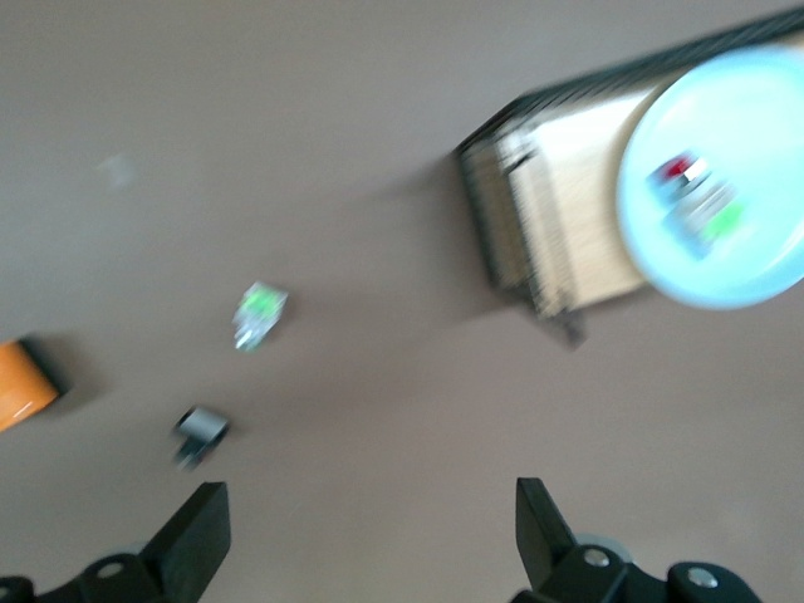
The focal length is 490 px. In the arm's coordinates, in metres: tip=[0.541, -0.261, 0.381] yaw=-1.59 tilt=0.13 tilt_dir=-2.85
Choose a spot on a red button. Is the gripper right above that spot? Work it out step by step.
Red button: pixel (681, 171)
Where the gripper would land: (382, 289)
Error right in the image ≈ 0.224 m
Error up in the image ≈ 0.115 m
Image right, in the arm's axes = (cos(yaw), sin(yaw)) = (cos(-1.59), sin(-1.59)) = (-0.019, -1.000)
Image up, in the arm's axes = (-sin(yaw), cos(yaw)) = (1.000, -0.019)
Move = error right · image right + error up · image up = 0.224 · (-0.019, -1.000) + 0.115 · (1.000, -0.019) = (0.111, -0.226) m
New position = tip + move = (0.541, -0.261) + (0.111, -0.226) = (0.652, -0.487) m
Distance to move = √(0.111² + (-0.226)²) = 0.252 m
Lined up (within 0.02 m)? 0.252 ≥ 0.02, so no
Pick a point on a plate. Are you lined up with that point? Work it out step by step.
Plate: pixel (754, 266)
Where the gripper would land: (382, 289)
Error right in the image ≈ 0.299 m
Error up in the image ≈ 0.041 m
Image right, in the arm's axes = (cos(yaw), sin(yaw)) = (cos(-1.59), sin(-1.59)) = (-0.019, -1.000)
Image up, in the arm's axes = (-sin(yaw), cos(yaw)) = (1.000, -0.019)
Move = error right · image right + error up · image up = 0.299 · (-0.019, -1.000) + 0.041 · (1.000, -0.019) = (0.035, -0.300) m
New position = tip + move = (0.541, -0.261) + (0.035, -0.300) = (0.576, -0.561) m
Distance to move = √(0.035² + (-0.300)²) = 0.302 m
Lined up (within 0.02 m)? 0.302 ≥ 0.02, so no
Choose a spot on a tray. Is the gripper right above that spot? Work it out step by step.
Tray: pixel (565, 215)
Where the gripper would land: (382, 289)
Error right in the image ≈ 0.146 m
Error up in the image ≈ 0.084 m
Image right, in the arm's axes = (cos(yaw), sin(yaw)) = (cos(-1.59), sin(-1.59)) = (-0.019, -1.000)
Image up, in the arm's axes = (-sin(yaw), cos(yaw)) = (1.000, -0.019)
Move = error right · image right + error up · image up = 0.146 · (-0.019, -1.000) + 0.084 · (1.000, -0.019) = (0.081, -0.148) m
New position = tip + move = (0.541, -0.261) + (0.081, -0.148) = (0.622, -0.409) m
Distance to move = √(0.081² + (-0.148)²) = 0.169 m
Lined up (within 0.02 m)? 0.169 ≥ 0.02, so no
